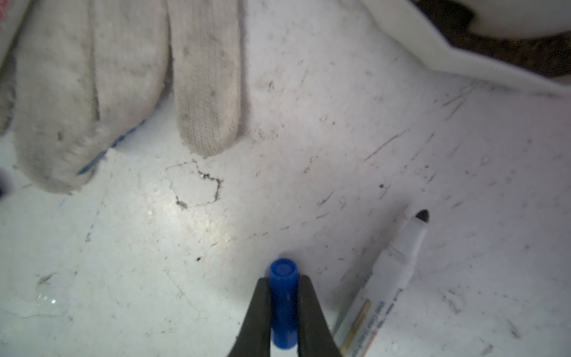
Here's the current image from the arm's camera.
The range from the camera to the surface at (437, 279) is 4 inches.
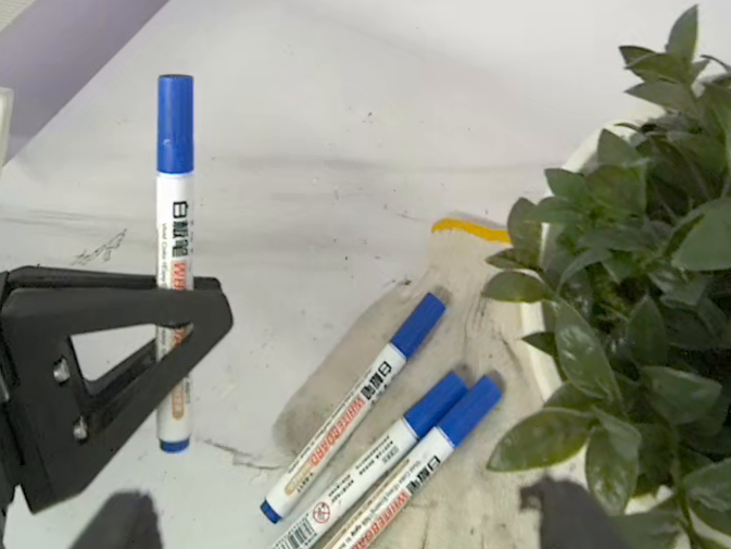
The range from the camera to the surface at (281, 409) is 17 inches.
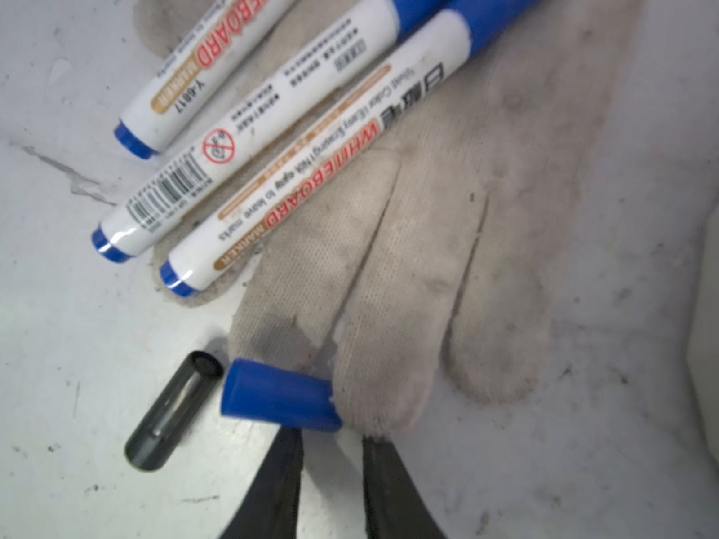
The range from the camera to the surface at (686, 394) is 4 inches.
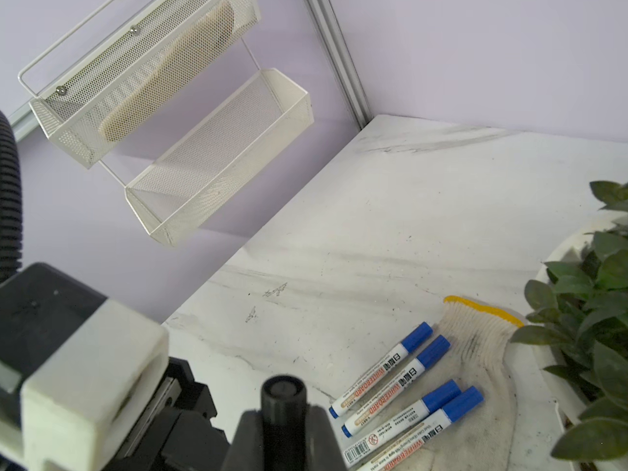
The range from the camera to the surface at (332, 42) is 26 inches.
